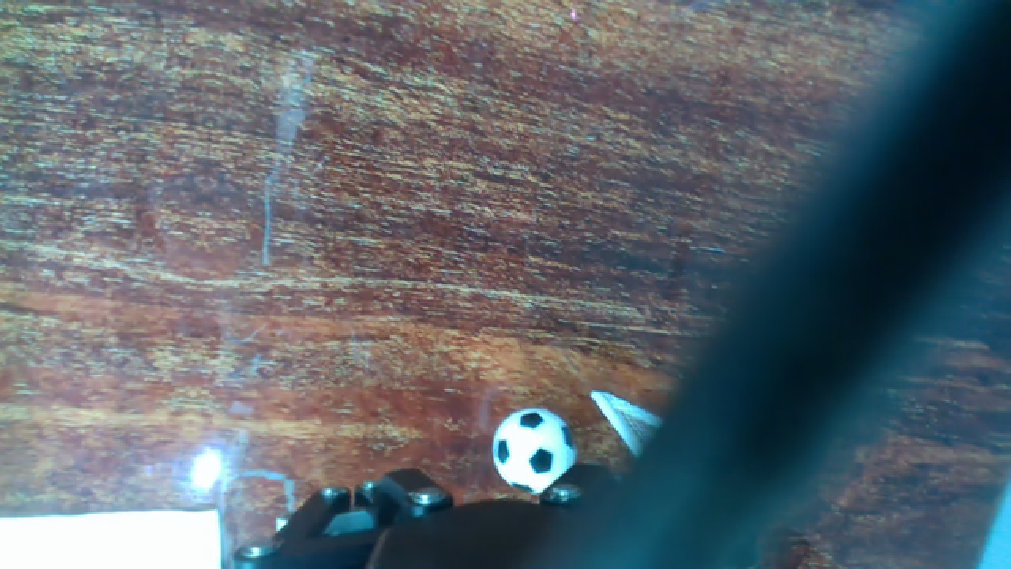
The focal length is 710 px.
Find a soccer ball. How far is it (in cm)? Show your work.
Position in the image: (531, 444)
Endpoints: (502, 477), (560, 419)
Apparent size = sqrt((560 - 502)^2 + (477 - 419)^2) = 82 px
Actual size: about 3.5 cm
Depth = focal length * actual size / apparent size = 710 * 3.5 / 82 = 30.3 cm
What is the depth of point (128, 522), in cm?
30.1
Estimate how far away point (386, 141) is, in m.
0.282
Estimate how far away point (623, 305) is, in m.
0.325
